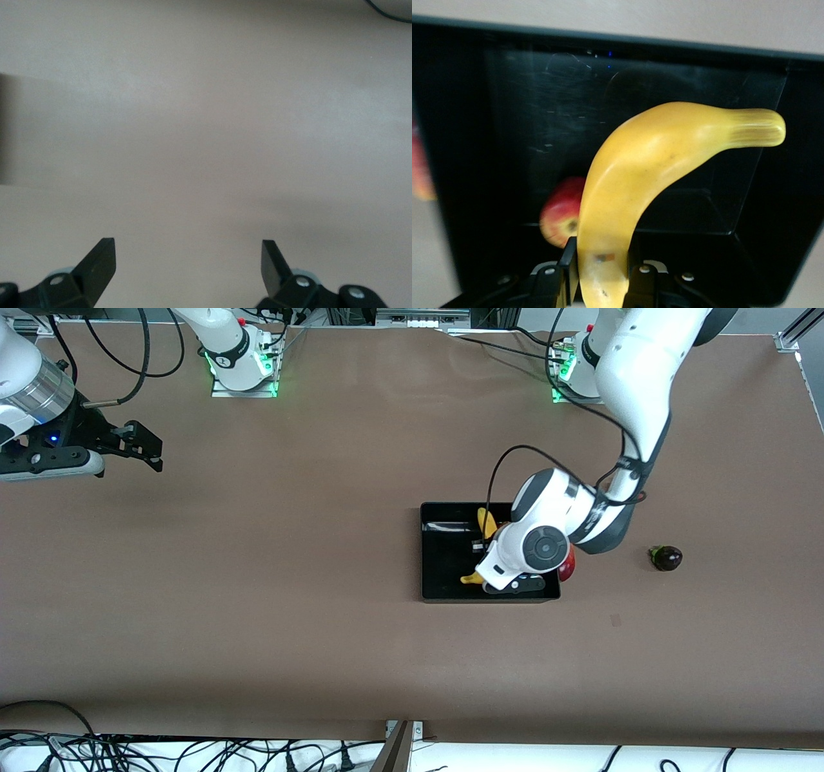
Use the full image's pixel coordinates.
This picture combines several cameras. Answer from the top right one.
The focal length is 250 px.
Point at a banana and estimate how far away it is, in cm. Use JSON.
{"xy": [631, 191], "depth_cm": 12.6}
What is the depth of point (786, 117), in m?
0.258
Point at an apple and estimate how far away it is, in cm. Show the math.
Position in the image: (561, 215)
Edge pixels: (554, 245), (565, 178)
Apparent size = sqrt((565 - 554)**2 + (245 - 178)**2) = 68 px
Actual size ~ 7.4 cm
Depth = focal length * actual size / apparent size = 250 * 7.4 / 68 = 27.2 cm
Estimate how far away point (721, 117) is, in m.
0.121
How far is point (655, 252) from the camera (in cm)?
31.2
